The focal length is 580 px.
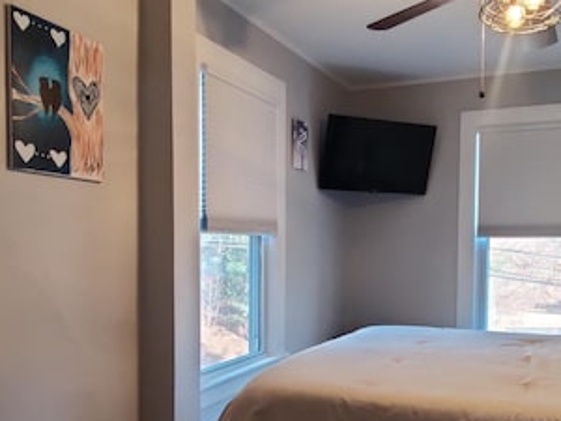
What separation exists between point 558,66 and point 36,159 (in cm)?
336

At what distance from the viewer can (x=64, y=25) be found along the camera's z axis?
2176 mm

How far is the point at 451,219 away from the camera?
4.18 metres

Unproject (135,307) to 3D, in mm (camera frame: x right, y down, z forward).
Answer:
(-607, 417, 2433)

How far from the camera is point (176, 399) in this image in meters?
2.38

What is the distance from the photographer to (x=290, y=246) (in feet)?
12.0

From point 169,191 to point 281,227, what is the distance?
3.85 feet

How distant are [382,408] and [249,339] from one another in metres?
1.85

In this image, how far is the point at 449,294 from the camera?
4.12 metres

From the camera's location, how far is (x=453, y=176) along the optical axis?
13.7ft

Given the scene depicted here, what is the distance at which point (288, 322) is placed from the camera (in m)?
3.56

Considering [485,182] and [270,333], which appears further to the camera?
[485,182]

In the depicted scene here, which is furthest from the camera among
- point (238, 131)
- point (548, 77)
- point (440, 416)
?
point (548, 77)

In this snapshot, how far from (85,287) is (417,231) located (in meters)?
2.72

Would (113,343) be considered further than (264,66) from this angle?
No

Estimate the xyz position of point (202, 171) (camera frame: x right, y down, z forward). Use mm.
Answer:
(-366, -175, 2829)

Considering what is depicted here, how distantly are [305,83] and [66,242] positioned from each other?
7.38ft

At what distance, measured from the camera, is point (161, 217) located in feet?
8.04

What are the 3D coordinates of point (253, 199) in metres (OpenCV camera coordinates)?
(-0.14, -0.05, 3.23)

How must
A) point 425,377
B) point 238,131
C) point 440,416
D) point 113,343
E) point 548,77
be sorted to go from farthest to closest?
point 548,77
point 238,131
point 113,343
point 425,377
point 440,416

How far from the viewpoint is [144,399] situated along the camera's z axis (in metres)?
2.41

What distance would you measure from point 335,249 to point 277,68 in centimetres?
144

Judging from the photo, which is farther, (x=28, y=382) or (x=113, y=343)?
(x=113, y=343)
